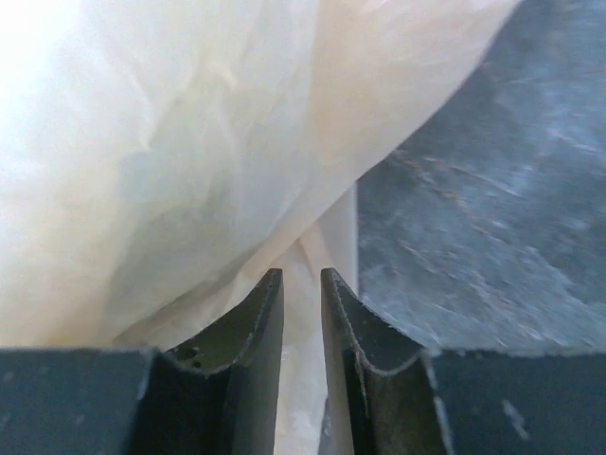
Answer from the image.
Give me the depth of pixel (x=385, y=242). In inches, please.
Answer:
6.6 inches
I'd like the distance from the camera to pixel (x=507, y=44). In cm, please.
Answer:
13.9 centimeters
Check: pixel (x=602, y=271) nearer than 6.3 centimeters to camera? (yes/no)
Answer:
no
